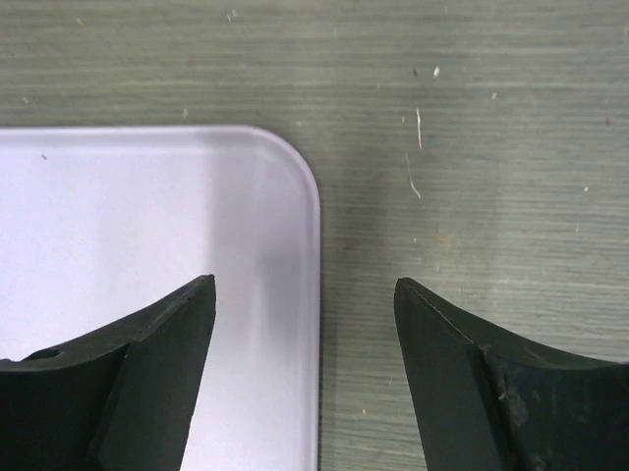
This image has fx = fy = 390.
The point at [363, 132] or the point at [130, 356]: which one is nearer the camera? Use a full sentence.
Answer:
Between the point at [363, 132] and the point at [130, 356], the one more in the foreground is the point at [130, 356].
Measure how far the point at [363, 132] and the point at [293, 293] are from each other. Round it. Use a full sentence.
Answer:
A string stretched from the point at [363, 132] to the point at [293, 293] would measure 3 inches.
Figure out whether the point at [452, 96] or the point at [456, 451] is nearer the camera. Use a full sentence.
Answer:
From the camera's viewpoint, the closer of the point at [456, 451] and the point at [452, 96] is the point at [456, 451].
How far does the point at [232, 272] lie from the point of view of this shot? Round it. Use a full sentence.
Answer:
The distance from the camera to the point at [232, 272] is 7 inches.
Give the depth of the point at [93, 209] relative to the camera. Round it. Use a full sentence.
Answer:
The distance from the camera to the point at [93, 209] is 7 inches.
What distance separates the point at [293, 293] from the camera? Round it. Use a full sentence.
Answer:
The camera is separated from the point at [293, 293] by 7 inches.
